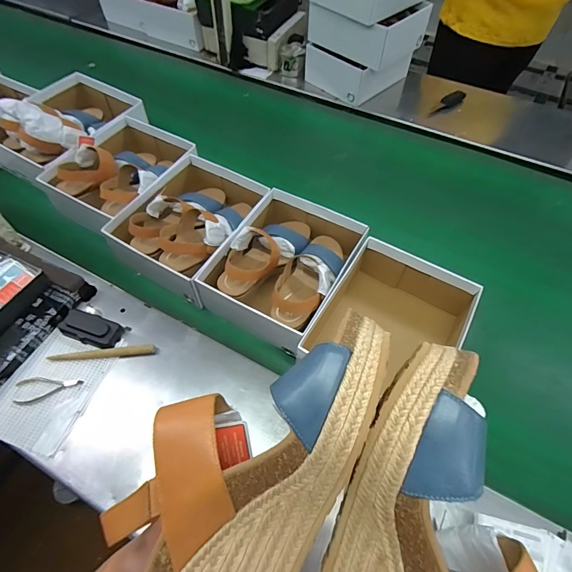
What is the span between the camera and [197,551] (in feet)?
0.711

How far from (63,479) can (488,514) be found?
613 millimetres

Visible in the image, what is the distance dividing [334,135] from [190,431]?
0.993 metres

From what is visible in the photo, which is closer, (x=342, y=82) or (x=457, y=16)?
(x=342, y=82)

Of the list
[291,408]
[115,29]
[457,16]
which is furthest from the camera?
[115,29]

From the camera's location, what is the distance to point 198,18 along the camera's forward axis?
1.145 m

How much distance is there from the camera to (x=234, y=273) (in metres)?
0.605

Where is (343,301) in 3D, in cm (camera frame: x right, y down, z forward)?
(12.3, 3.3, 75.6)

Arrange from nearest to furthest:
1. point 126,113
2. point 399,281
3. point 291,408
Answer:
point 291,408 → point 399,281 → point 126,113

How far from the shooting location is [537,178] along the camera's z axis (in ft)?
2.947

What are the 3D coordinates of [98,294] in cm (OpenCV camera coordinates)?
(-36.5, 1.7, 69.4)

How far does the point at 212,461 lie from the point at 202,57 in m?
1.374

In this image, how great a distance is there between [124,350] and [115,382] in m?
0.054

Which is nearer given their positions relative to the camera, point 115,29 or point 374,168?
point 374,168

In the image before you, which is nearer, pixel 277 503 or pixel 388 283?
pixel 277 503

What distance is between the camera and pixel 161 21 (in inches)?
51.93

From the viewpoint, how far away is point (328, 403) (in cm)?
20.8

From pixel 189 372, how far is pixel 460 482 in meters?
0.513

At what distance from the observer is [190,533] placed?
0.704 ft

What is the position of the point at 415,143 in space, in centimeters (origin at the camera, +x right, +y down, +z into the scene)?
(35.7, -39.4, 98.2)

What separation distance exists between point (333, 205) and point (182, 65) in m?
0.676

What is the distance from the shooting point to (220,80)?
1152 mm

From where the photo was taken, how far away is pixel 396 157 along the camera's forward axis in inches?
39.14
